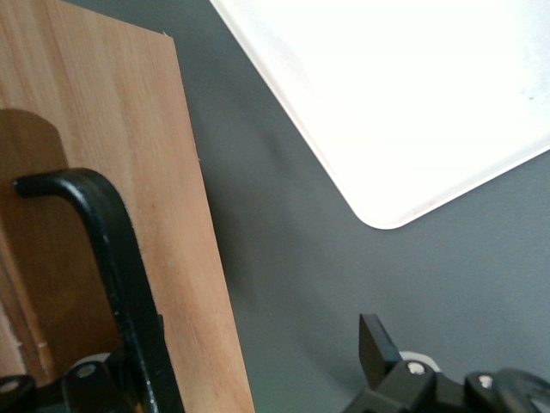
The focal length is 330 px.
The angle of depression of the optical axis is 63°.
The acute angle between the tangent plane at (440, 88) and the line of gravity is 89°.
